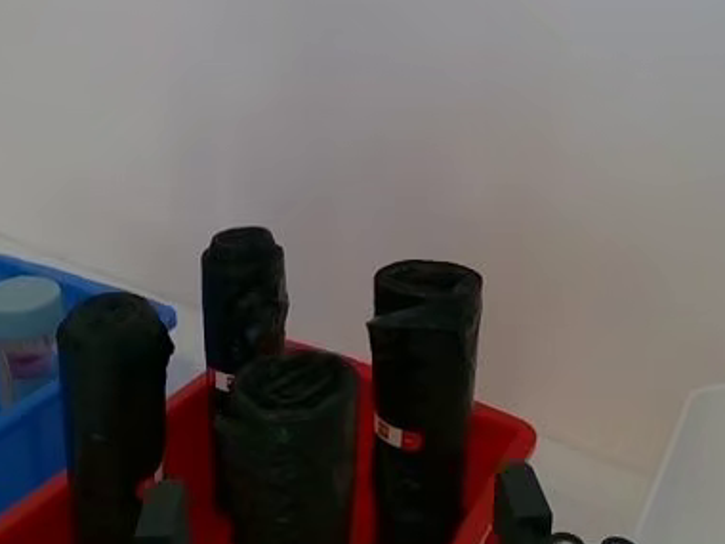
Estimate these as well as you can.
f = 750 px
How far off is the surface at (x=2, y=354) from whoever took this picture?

45 cm

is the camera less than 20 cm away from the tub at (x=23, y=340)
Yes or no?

no

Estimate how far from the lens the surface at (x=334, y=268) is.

53 cm

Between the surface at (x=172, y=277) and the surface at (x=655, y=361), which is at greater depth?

the surface at (x=172, y=277)

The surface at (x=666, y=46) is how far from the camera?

38 cm

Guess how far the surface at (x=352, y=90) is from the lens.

48 cm

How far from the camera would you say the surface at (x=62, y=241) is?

68 cm

